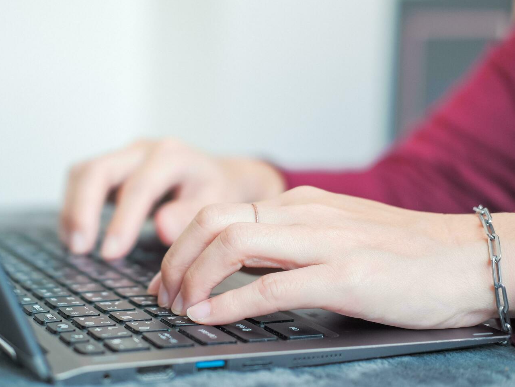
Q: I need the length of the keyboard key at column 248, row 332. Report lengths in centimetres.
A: Best guess, 2.7 cm.
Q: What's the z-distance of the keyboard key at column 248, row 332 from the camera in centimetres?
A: About 42.9 cm from the camera.
